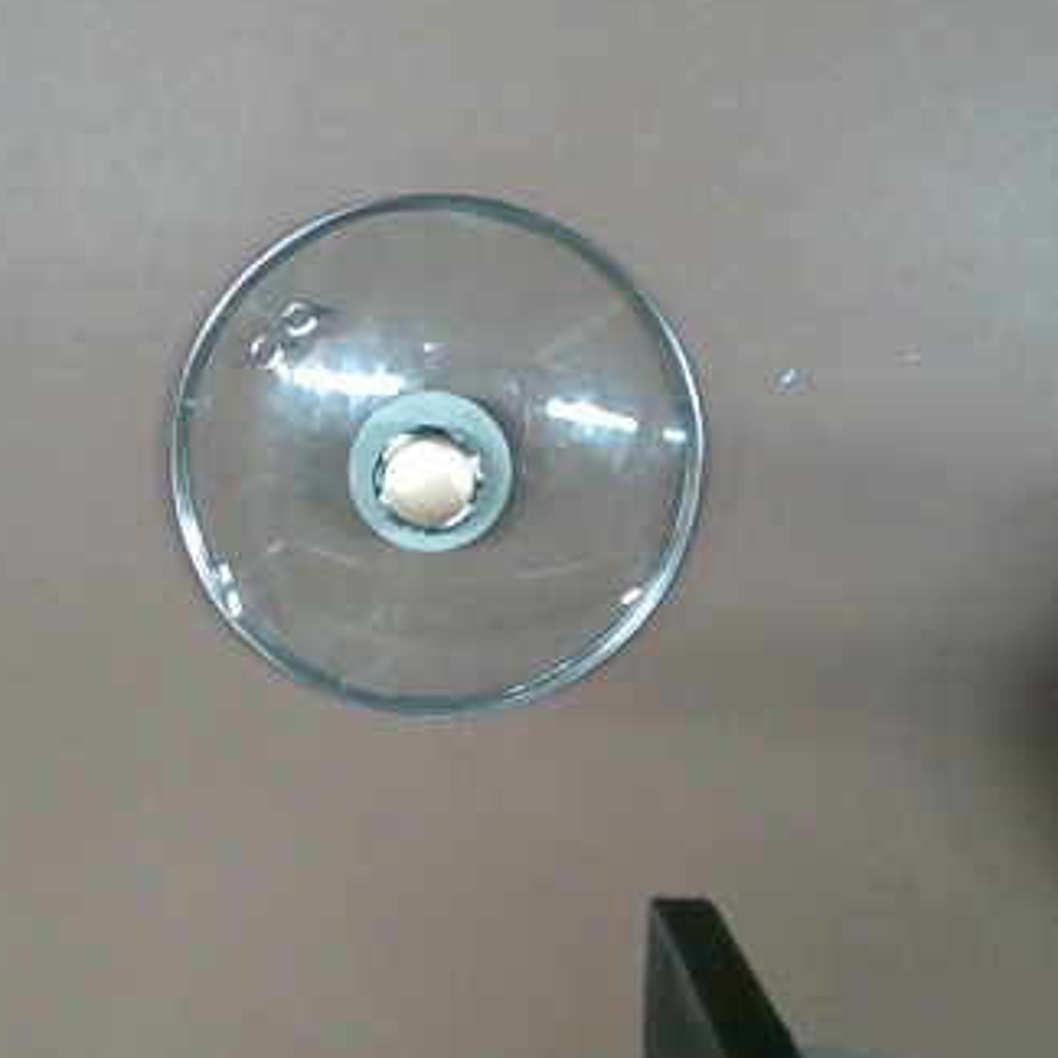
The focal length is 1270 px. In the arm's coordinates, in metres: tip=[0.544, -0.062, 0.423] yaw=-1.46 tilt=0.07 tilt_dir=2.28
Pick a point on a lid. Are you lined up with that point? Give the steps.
Lid: at (435, 426)
Where the gripper would land: (385, 517)
Error right in the picture ≈ 0.022 m
Error up in the picture ≈ 0.039 m
Picture right, in the arm's axes = (cos(yaw), sin(yaw)) = (cos(-1.46), sin(-1.46)) = (0.111, -0.994)
Picture up, in the arm's axes = (-sin(yaw), cos(yaw)) = (0.994, 0.111)
Move = error right * picture right + error up * picture up = 0.022 * (0.111, -0.994) + 0.039 * (0.994, 0.111) = (0.041, -0.018) m
Target = tip + move = (0.544, -0.062) + (0.041, -0.018) = (0.585, -0.080) m
Distance to move = sqrt(0.041^2 + (-0.018)^2) = 0.045 m
Lined up (within 0.02 m)? 0.045 >= 0.02, so no
